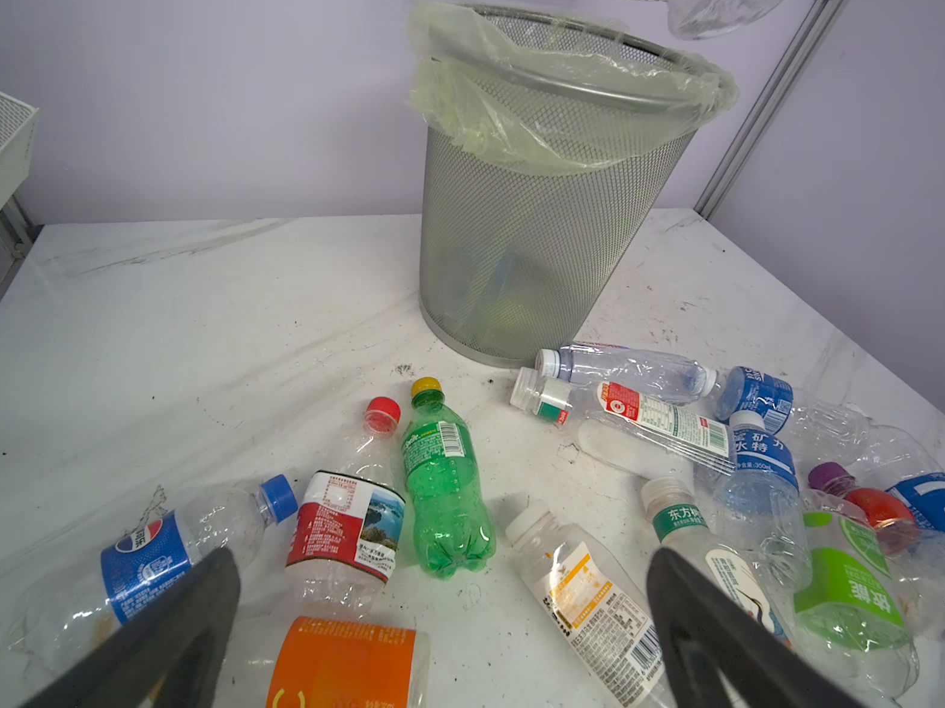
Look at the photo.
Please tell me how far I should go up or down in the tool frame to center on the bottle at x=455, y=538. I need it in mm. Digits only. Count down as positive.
161
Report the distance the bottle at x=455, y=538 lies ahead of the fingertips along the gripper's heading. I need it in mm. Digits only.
139
